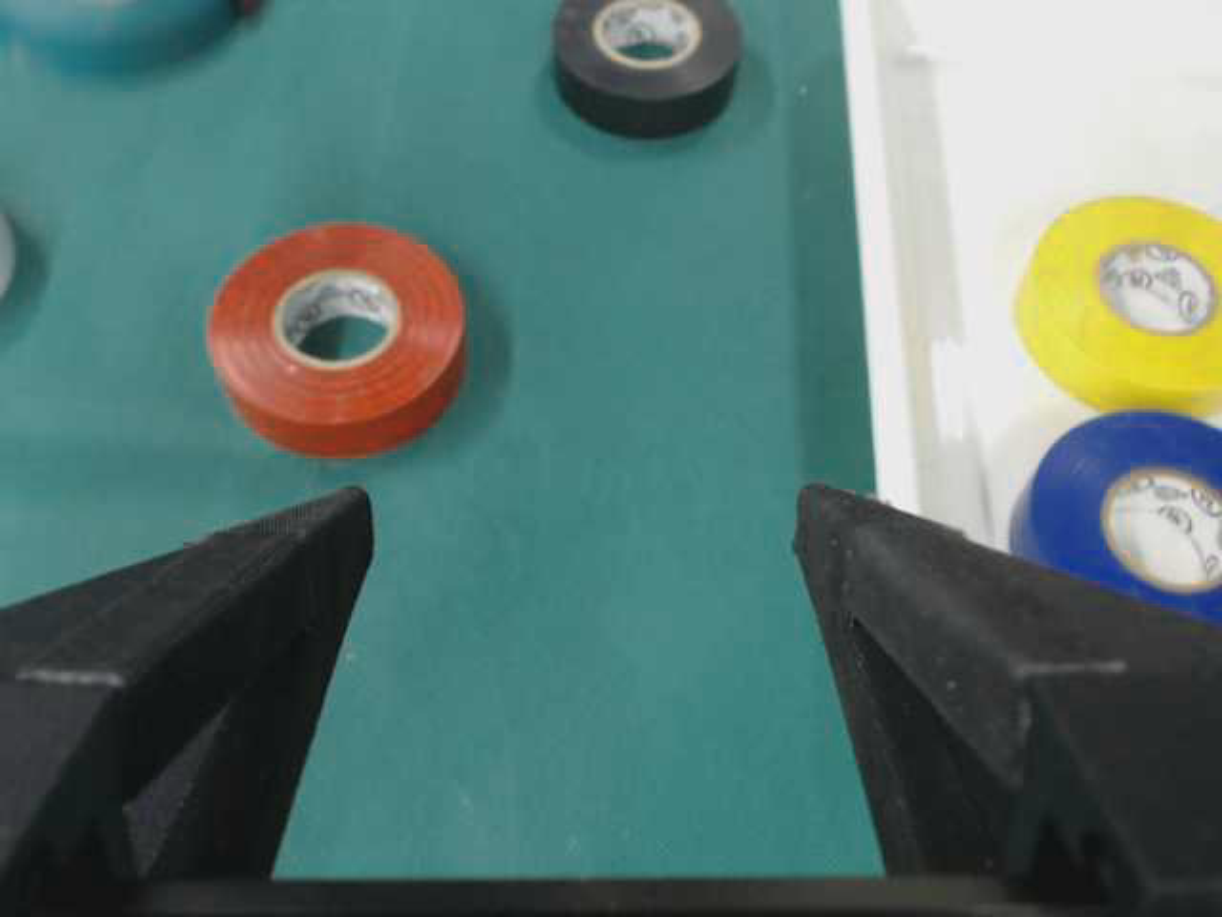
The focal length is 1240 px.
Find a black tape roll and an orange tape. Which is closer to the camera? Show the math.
Black tape roll: pixel (663, 96), depth ~ 40.7 cm
Orange tape: pixel (333, 409), depth ~ 34.0 cm
Depths: 34.0 < 40.7
Closer: orange tape
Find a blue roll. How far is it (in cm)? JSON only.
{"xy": [1117, 511], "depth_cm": 33.6}
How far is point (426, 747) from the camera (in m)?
0.31
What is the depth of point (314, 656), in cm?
13.6
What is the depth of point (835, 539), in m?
0.13
